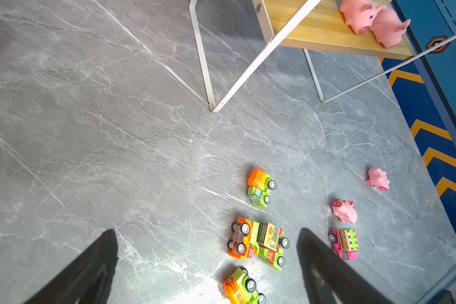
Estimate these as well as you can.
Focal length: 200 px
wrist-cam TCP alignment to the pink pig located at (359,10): right 17.7cm and up 10.1cm
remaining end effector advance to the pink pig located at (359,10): 20.1cm
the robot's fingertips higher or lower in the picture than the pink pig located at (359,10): lower
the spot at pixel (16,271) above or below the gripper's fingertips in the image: below
